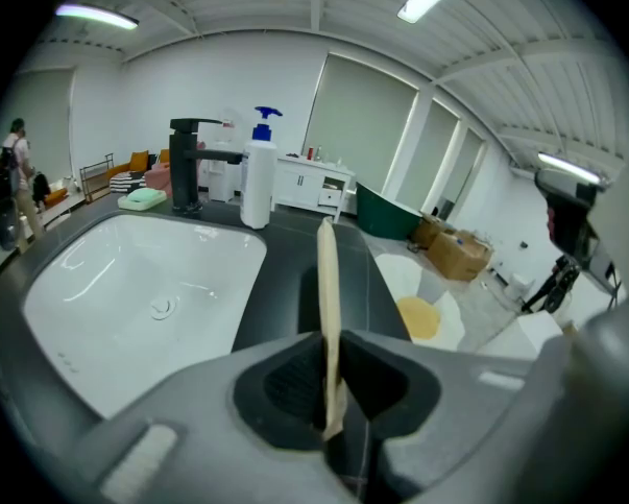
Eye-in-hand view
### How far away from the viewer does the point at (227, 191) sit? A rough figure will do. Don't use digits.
Two hundred twenty-three centimetres.

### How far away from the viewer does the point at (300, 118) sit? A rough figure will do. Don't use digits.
One hundred ninety-nine centimetres.

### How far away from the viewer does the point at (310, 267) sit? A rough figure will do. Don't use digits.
Twenty-two centimetres.

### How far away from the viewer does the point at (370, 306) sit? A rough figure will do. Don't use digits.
Eighteen centimetres.

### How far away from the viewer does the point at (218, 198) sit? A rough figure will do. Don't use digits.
Two hundred twenty-two centimetres.

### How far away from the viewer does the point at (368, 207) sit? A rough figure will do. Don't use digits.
Two hundred nineteen centimetres.

